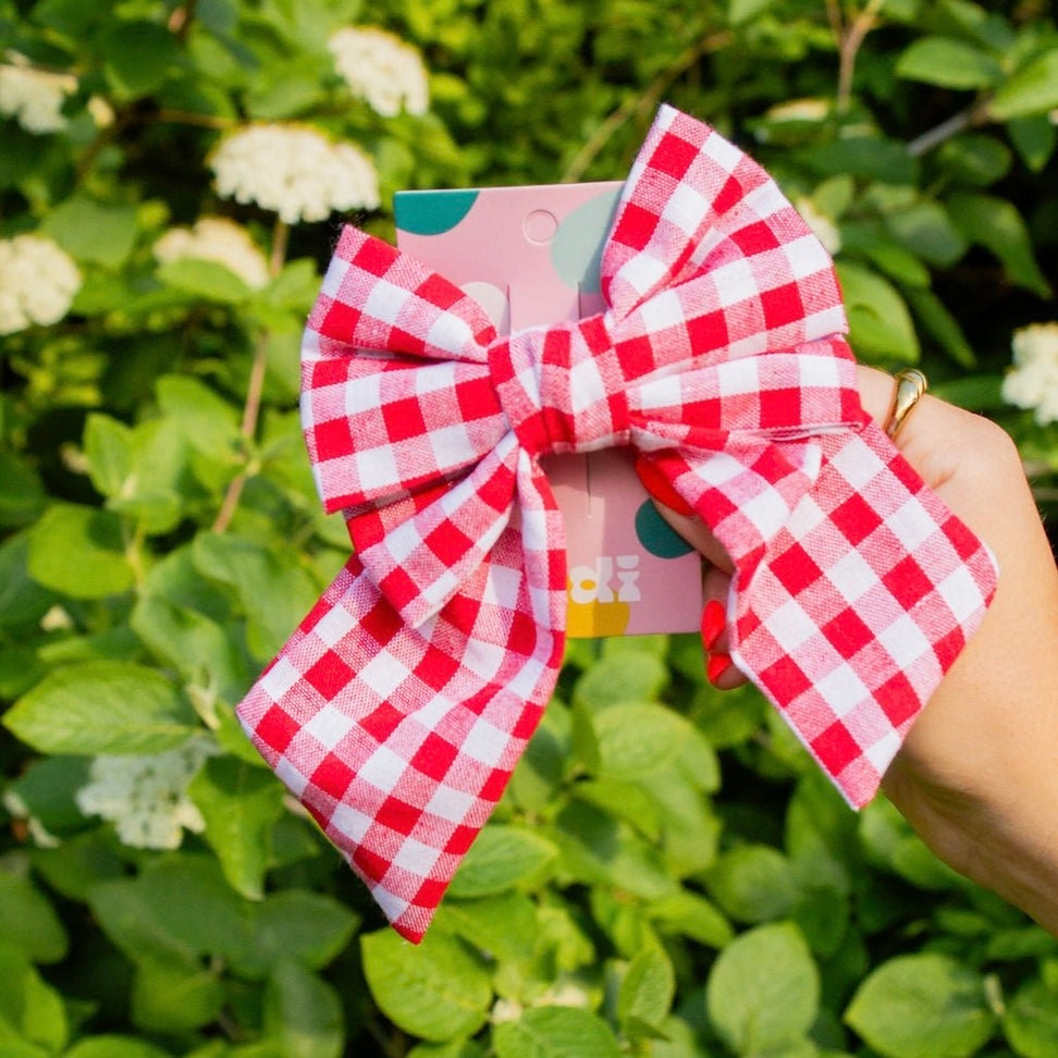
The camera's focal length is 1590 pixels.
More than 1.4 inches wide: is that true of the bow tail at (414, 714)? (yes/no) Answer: yes
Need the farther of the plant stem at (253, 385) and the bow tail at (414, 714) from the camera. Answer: the plant stem
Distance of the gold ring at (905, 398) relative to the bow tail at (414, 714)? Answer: 6.2 inches
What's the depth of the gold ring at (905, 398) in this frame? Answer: 17.0 inches
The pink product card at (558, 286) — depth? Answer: 16.2 inches
